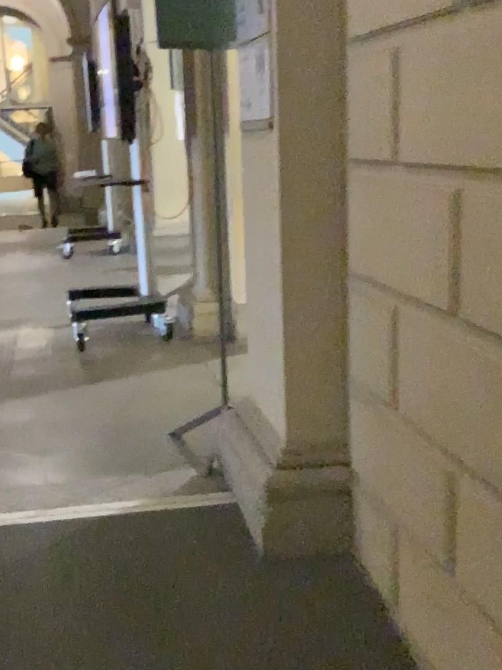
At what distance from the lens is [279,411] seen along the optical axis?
2757 mm

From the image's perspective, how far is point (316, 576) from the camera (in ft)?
8.72

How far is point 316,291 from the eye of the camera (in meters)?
2.63

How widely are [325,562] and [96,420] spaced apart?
5.06 ft

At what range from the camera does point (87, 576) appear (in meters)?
2.68

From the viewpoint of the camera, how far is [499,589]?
1786 mm

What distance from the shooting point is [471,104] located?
5.74ft

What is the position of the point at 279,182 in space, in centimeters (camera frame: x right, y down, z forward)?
(7, -40, 261)

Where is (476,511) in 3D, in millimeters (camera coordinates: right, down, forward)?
(423, 334, 1871)

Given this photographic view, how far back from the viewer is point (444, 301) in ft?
6.41

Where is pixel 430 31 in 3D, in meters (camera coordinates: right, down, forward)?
(0.34, -0.58, 1.90)

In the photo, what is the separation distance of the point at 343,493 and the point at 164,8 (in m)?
1.72

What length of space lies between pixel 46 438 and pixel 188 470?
27.9 inches

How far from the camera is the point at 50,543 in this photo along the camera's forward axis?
286cm

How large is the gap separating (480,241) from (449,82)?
0.31 meters

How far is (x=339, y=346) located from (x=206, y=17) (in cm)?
136

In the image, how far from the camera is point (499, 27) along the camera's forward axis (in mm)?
1623
